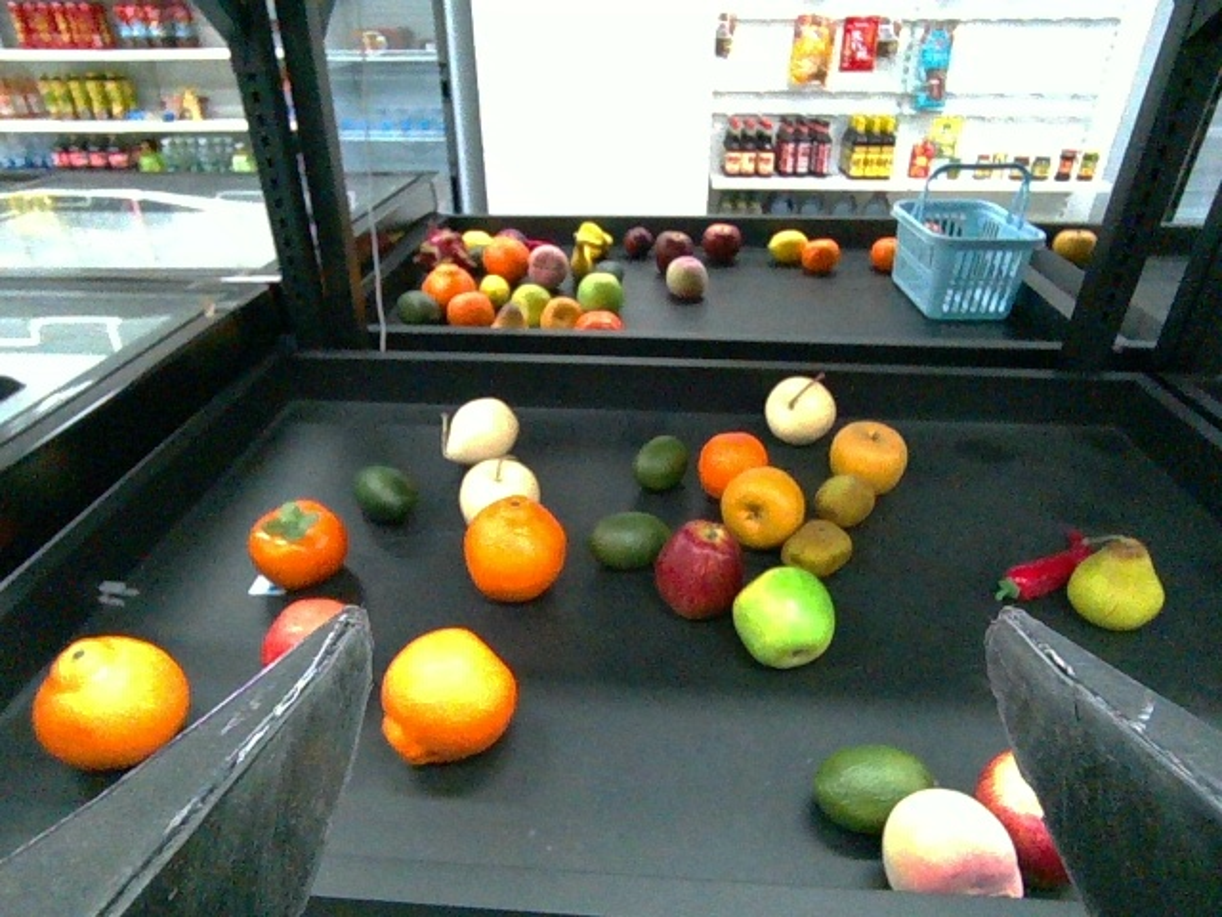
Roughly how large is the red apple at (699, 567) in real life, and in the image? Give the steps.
True size ≈ 8.8 cm
Opposite edges: (699, 520), (699, 618)
Size in the image = 618 - 520 = 98 px
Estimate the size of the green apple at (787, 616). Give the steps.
True size ≈ 8.4 cm
Opposite edges: (741, 639), (830, 595)
Size in the image = √((830 - 741)² + (639 - 595)²) = 99 px
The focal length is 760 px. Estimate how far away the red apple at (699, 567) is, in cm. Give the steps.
Depth = focal length · true size / size in the image = 760 · 8.8 / 98 = 68.2 cm
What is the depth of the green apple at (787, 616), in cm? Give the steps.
Depth = focal length · true size / size in the image = 760 · 8.4 / 99 = 64.5 cm
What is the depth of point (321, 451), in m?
0.97
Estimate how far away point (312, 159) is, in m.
0.96
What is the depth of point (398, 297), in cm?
146.3
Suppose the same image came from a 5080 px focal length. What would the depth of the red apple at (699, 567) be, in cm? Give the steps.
Depth = focal length · true size / size in the image = 5080 · 8.8 / 98 = 456.2 cm
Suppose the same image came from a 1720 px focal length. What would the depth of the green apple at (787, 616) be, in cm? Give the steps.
Depth = focal length · true size / size in the image = 1720 · 8.4 / 99 = 145.9 cm
